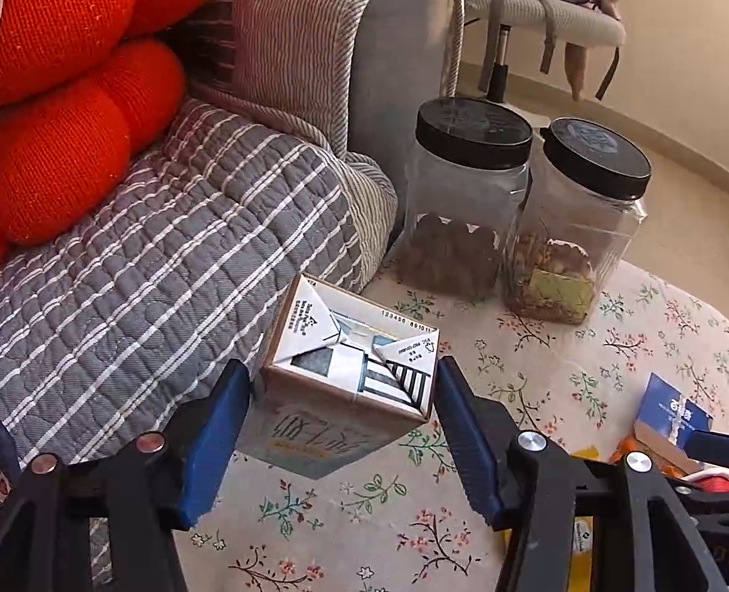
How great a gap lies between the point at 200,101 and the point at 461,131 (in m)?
0.217

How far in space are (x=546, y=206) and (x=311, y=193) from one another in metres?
0.175

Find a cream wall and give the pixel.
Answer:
(713, 46)

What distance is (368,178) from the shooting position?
11.27 inches

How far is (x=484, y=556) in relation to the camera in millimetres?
203

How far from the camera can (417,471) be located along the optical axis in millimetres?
245

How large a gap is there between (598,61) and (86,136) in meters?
1.700

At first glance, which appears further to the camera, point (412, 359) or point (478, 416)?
point (412, 359)

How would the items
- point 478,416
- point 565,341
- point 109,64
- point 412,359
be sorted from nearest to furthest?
point 478,416 → point 412,359 → point 109,64 → point 565,341

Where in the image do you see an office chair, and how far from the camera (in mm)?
(525, 8), 524 mm

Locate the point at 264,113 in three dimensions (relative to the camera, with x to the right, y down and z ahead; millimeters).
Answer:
(-75, -138, 263)

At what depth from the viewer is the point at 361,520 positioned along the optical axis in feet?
0.727

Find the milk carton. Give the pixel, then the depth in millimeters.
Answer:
(350, 378), 99 millimeters

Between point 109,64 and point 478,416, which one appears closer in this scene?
point 478,416

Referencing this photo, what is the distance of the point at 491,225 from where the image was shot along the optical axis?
0.952 ft

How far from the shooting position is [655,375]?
10.43 inches

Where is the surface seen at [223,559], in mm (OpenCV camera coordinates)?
(-87, 173, 195)

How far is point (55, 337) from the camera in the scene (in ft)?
0.522

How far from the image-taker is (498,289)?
13.93 inches

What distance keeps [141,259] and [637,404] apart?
0.394 m
